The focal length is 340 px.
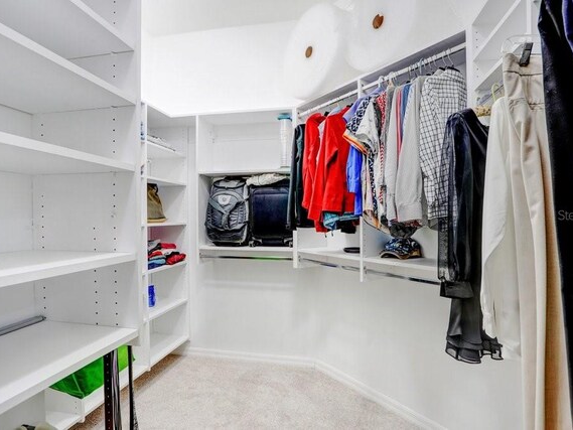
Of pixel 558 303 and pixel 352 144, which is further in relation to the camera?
pixel 352 144

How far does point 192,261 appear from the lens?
279cm

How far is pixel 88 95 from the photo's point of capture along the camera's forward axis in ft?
3.66

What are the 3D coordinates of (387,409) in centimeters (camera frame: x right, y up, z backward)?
(60, -115, -199)

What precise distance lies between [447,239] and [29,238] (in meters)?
1.46

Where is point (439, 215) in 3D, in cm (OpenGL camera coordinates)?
(54, 0, -117)

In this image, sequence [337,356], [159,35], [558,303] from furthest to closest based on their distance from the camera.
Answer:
[159,35]
[337,356]
[558,303]

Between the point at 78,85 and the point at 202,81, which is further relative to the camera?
the point at 202,81

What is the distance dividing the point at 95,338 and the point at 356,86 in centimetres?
172

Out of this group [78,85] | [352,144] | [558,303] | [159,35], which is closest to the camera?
[558,303]

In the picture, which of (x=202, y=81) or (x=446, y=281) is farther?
(x=202, y=81)

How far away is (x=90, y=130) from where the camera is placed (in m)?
1.23

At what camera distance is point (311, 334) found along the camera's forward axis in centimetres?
259

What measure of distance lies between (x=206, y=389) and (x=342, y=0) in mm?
2772

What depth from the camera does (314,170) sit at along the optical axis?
6.27 ft

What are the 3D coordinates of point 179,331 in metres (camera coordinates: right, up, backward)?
(-0.86, -0.94, -2.76)

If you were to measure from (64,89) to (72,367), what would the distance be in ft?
2.68

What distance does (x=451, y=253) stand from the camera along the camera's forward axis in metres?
1.05

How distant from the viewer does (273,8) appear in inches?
95.9

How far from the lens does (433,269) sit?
1.47 meters

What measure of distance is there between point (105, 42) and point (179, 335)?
2228 mm

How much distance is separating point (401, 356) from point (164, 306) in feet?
5.47

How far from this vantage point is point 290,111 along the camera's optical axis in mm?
2393
